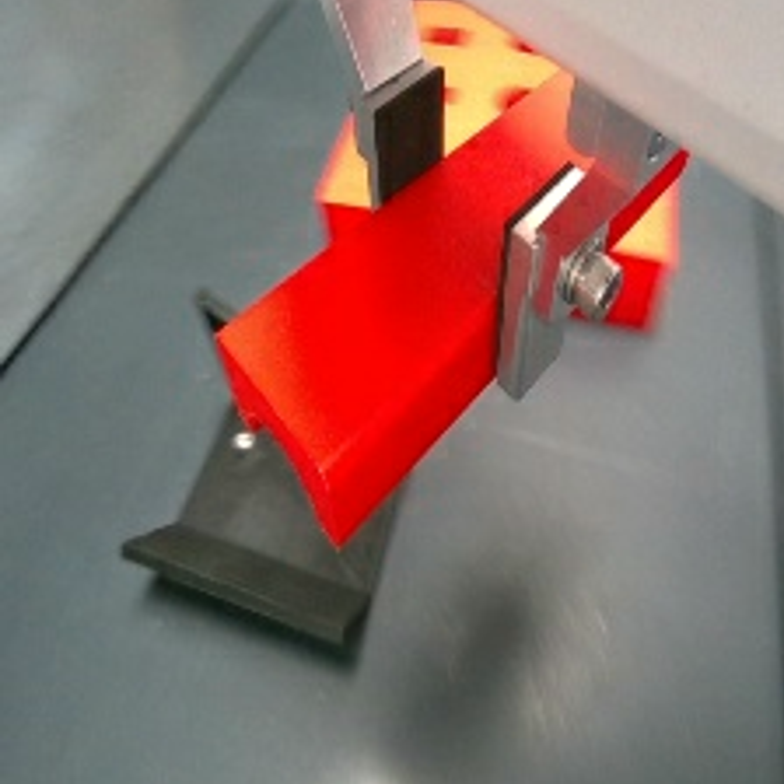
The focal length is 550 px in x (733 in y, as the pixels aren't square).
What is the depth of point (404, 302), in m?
0.131
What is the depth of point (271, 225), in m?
0.435
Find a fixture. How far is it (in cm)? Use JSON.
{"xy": [253, 547], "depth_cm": 30.0}
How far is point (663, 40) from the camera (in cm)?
6.5
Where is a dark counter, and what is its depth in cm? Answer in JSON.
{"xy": [666, 708], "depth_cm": 26.1}
